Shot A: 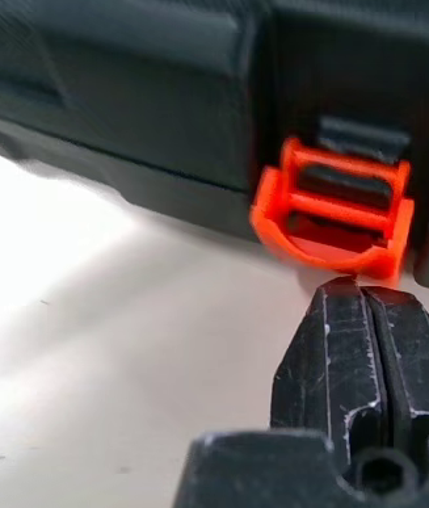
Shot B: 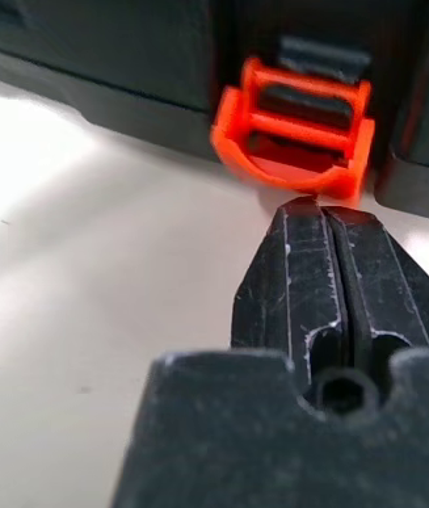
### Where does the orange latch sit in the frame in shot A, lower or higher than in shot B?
Lower

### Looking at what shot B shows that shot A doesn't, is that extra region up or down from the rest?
Down

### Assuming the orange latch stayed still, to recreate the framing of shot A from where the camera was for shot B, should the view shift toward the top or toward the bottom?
Toward the top

